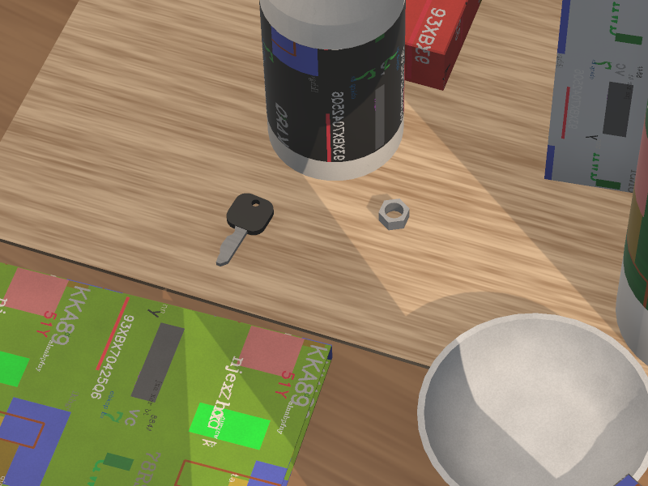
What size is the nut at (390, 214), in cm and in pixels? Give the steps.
True size: about 1.4 cm
Edges: (378, 214), (409, 214)
Size in the image = 409 - 378 = 31 px
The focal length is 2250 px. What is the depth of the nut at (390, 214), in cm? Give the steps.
Distance = focal length * true size / size in the image = 2250 * 1.4 / 31 = 101.6 cm
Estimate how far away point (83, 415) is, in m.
0.995
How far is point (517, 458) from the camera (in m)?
0.984
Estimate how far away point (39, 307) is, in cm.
102.8
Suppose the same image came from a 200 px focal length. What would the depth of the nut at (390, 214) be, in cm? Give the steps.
Distance = focal length * true size / size in the image = 200 * 1.4 / 31 = 9.0 cm
